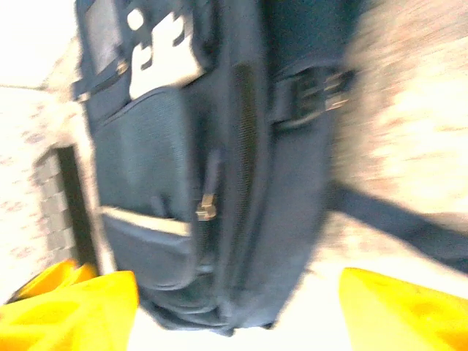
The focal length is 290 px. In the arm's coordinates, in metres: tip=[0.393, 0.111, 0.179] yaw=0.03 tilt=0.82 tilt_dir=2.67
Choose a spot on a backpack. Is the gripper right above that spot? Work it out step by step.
Backpack: pixel (182, 146)
Going straight down, the gripper lands at: (383, 208)
Gap right in the picture: about -0.122 m
Gap up in the picture: about 0.045 m
Picture right, in the arm's axes = (cos(yaw), sin(yaw)) = (cos(0.03), sin(0.03)) = (1.000, 0.030)
Picture up, in the arm's axes = (-sin(yaw), cos(yaw)) = (-0.030, 1.000)
Move = gap right * picture right + gap up * picture up = -0.122 * (1.000, 0.030) + 0.045 * (-0.030, 1.000) = (-0.123, 0.041) m
Target = tip + move = (0.393, 0.111) + (-0.123, 0.041) = (0.270, 0.152) m
Distance to move = sqrt((-0.123)^2 + 0.041^2) = 0.130 m
Lined up (within 0.02 m)? 0.130 >= 0.02, so no
